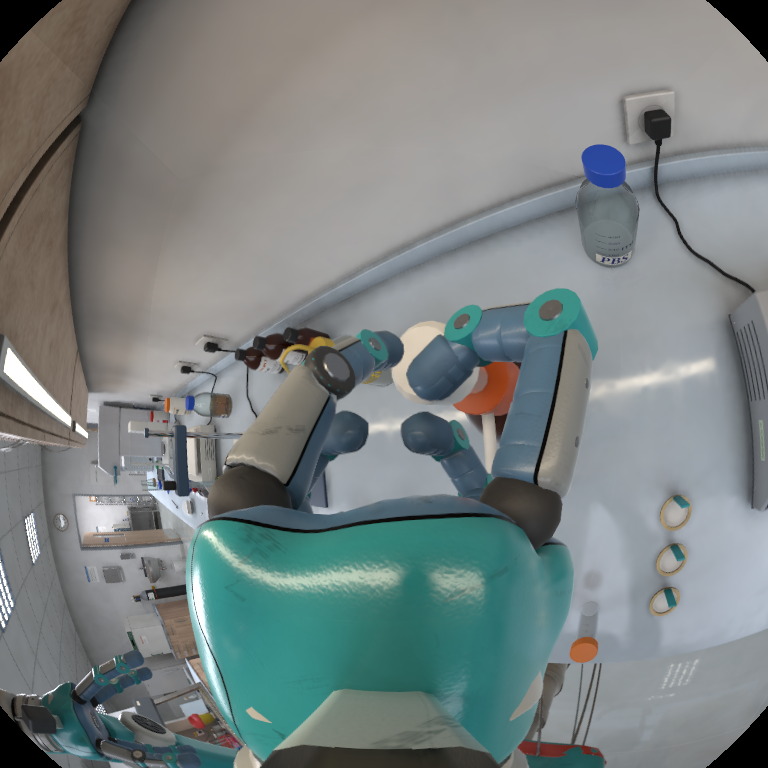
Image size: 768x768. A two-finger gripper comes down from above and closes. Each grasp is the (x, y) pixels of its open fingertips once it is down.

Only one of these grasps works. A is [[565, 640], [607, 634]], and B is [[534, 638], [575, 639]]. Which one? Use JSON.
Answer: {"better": "A", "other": "finger_hits_object"}

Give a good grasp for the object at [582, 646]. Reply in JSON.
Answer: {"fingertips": [[565, 639], [606, 637]]}

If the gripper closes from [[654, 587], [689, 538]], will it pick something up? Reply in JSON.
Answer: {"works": true}

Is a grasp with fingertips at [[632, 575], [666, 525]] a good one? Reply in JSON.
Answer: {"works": false, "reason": "misses"}

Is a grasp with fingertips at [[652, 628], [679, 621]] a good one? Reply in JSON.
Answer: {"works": false, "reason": "misses"}

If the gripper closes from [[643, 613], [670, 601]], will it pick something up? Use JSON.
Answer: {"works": false, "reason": "slips"}

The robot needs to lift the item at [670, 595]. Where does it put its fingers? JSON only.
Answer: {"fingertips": [[665, 582], [666, 607]]}

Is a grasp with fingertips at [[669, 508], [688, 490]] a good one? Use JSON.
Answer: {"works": true}

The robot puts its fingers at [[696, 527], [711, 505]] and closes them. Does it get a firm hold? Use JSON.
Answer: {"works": false, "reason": "misses"}

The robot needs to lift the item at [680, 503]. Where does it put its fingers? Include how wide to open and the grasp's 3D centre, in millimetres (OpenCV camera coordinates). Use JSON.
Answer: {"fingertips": [[679, 514], [694, 491]], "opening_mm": 35, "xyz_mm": [377, 149, 218]}

